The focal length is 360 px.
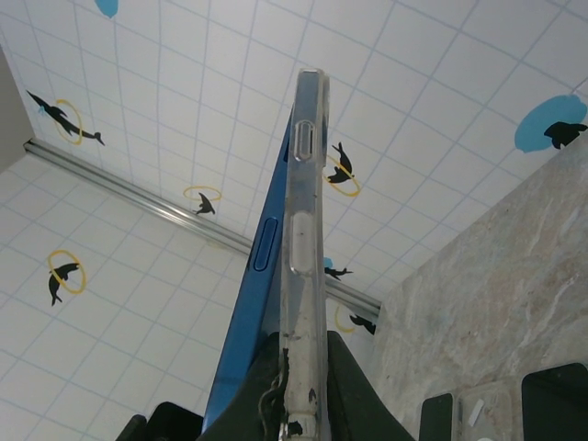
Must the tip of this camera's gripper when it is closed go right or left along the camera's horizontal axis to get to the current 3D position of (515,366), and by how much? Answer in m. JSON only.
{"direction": "right", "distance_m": 0.223}

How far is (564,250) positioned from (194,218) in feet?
2.421

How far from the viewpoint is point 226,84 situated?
0.585 metres

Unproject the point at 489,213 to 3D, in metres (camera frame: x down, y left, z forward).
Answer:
(-0.012, -0.300, 0.559)

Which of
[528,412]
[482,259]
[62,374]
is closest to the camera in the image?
[528,412]

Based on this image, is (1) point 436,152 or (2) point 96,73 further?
(2) point 96,73

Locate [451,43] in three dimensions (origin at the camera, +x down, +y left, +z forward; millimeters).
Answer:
(-215, -187, 432)

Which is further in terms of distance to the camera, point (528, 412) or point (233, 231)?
point (233, 231)

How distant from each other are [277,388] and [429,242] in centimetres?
67.2

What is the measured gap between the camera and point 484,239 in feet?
1.762

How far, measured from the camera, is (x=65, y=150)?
0.874 m

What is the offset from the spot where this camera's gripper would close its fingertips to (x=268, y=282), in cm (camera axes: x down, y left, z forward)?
(-1.7, 1.0, 0.9)

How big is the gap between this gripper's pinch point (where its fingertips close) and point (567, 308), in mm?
355

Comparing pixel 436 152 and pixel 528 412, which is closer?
pixel 528 412

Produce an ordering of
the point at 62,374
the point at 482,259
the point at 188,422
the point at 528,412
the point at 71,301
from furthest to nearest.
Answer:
1. the point at 71,301
2. the point at 62,374
3. the point at 482,259
4. the point at 528,412
5. the point at 188,422

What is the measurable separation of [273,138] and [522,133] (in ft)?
1.247

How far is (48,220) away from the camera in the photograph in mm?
801

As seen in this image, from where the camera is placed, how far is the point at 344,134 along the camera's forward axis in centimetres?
57.9

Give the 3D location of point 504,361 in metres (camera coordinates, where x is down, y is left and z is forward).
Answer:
(0.151, -0.223, 0.383)

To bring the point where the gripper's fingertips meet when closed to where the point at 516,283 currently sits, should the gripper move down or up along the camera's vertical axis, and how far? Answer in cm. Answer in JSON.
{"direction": "down", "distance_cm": 3.9}

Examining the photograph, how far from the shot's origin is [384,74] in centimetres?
48.7

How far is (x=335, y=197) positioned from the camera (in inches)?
27.08

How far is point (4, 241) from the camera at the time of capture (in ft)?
2.464

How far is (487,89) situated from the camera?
0.455 meters

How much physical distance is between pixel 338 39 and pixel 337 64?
35 mm

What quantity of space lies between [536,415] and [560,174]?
285 millimetres

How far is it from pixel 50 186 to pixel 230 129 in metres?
0.508
